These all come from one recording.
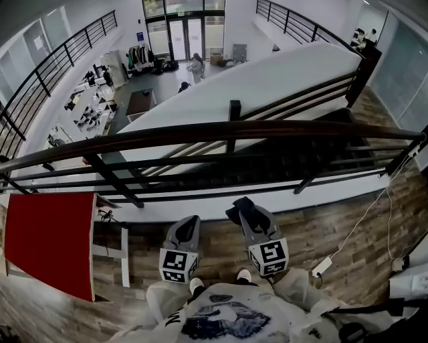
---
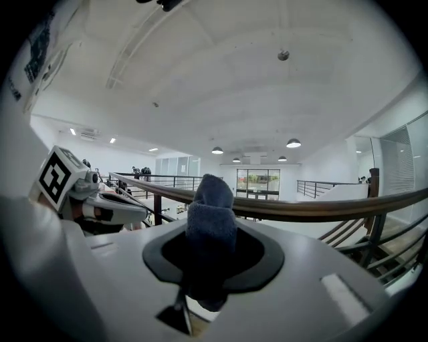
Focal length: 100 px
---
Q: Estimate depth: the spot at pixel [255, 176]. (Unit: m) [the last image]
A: 7.68 metres
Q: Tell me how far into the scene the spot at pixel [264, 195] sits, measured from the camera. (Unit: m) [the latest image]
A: 7.25 metres
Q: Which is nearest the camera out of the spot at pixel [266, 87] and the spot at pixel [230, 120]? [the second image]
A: The spot at pixel [266, 87]
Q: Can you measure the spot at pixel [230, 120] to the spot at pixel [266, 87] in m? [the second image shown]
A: 1.89 metres
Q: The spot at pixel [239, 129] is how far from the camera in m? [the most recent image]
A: 4.52 metres
